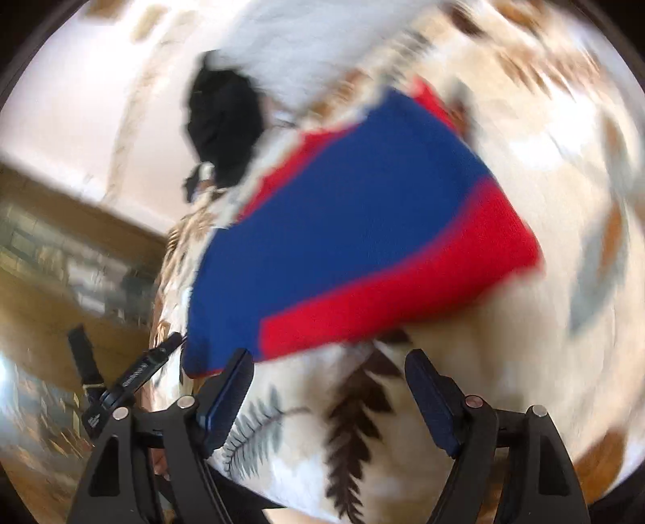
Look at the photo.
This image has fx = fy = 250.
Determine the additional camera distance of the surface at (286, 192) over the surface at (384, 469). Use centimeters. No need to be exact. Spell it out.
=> Eighteen centimetres
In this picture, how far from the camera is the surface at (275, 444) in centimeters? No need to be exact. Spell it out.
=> Seventeen centimetres
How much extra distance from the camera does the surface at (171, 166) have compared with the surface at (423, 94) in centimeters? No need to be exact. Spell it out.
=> Seventy-four centimetres
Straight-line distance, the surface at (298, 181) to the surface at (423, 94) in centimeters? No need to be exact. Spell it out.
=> Eighteen centimetres
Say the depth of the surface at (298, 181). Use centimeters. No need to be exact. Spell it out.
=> Twenty-eight centimetres
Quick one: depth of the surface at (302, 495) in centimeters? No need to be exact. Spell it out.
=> Fourteen centimetres
